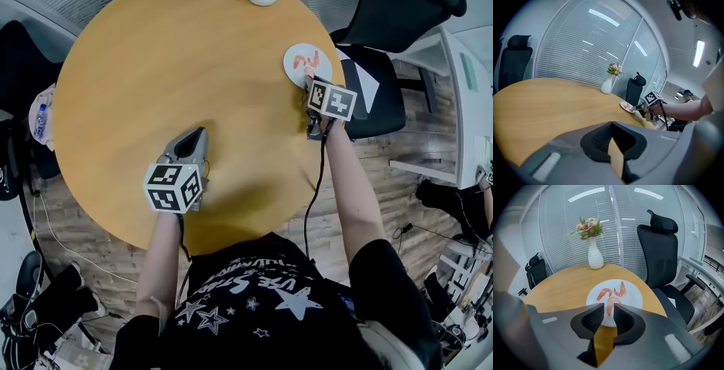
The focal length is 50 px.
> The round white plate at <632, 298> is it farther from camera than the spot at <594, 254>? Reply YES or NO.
NO.
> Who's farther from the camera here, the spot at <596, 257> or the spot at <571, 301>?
spot at <596, 257>
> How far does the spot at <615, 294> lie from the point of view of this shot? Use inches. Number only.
6.0
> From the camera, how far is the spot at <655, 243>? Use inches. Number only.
11.3
